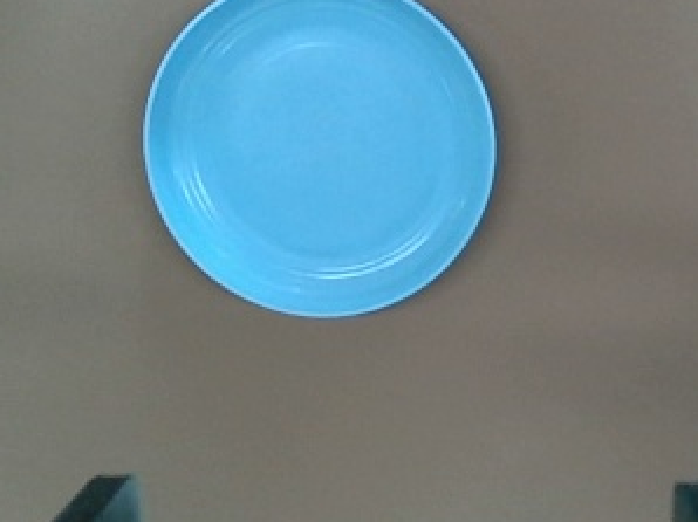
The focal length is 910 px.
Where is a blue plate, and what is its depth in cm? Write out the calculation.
Position in the image: (319, 125)
Edges: (146, 143), (493, 143)
Size in pixels = 493 - 146 = 347 px
Physical size ≈ 20.0 cm
Distance from the camera = focal length · physical size / size in pixels = 910 · 20.0 / 347 = 52.4 cm
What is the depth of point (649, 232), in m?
0.551
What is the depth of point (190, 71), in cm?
52.1
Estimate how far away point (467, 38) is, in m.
0.528
